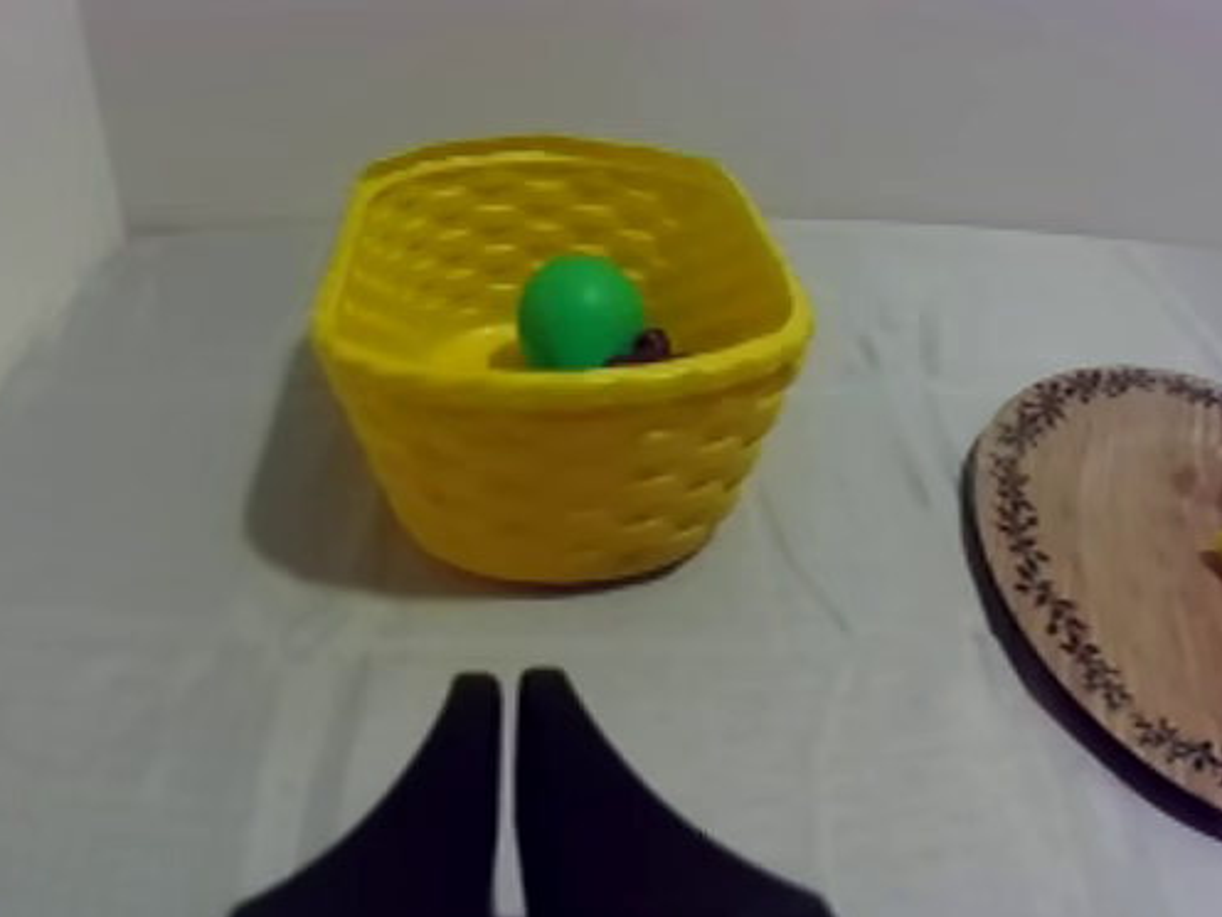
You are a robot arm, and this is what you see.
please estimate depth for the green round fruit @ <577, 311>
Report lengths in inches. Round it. 17 inches from the camera.
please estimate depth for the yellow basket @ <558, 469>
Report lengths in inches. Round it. 13 inches from the camera.
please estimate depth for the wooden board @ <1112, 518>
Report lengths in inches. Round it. 15 inches from the camera.
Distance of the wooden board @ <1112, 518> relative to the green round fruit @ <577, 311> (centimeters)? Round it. Around 28 centimeters.
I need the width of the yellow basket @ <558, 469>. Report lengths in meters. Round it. I'd say 0.17 meters.
